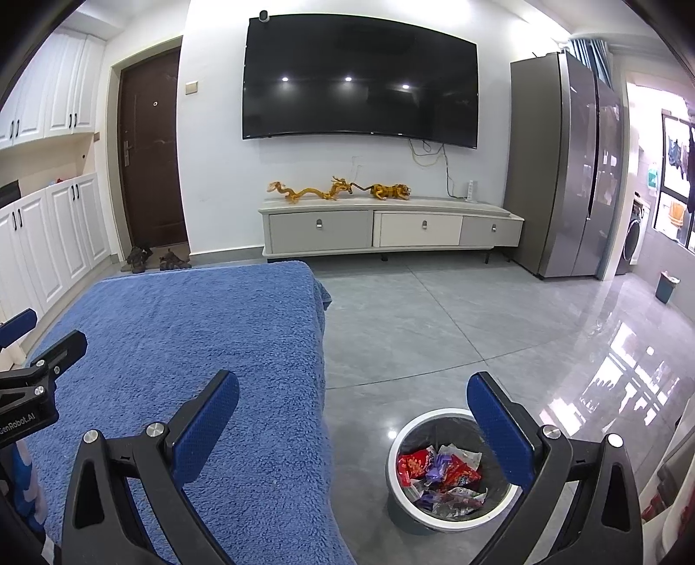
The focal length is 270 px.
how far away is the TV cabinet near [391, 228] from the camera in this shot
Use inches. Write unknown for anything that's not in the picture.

59.7

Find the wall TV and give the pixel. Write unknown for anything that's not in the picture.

[360, 78]

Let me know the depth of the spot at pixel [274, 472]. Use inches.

7.4

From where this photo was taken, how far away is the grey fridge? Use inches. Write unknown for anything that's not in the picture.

45.6

